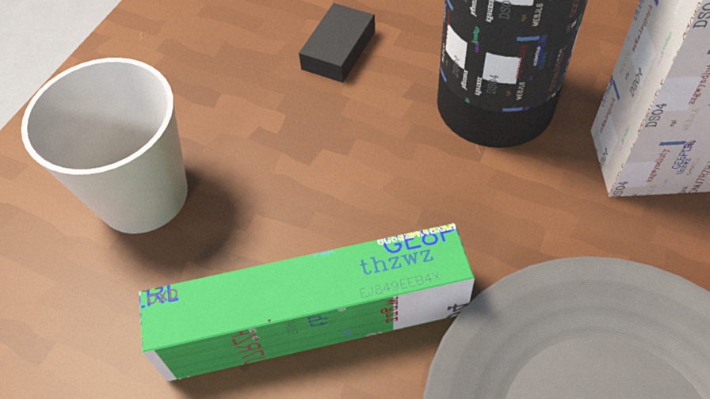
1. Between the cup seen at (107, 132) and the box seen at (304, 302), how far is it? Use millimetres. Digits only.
200
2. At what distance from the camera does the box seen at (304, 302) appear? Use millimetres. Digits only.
389
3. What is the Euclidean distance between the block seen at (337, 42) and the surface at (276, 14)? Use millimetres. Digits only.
80
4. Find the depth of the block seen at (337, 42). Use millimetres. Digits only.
543
